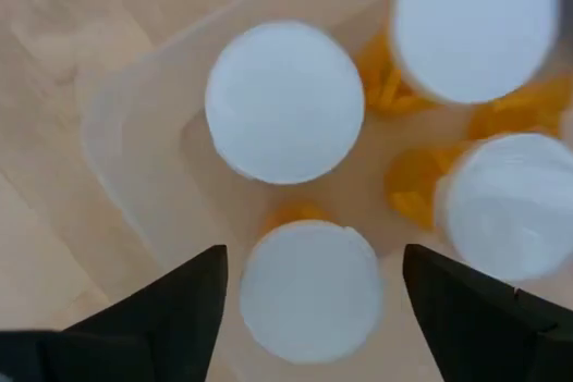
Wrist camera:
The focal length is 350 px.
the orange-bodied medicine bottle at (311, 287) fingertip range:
1 cm
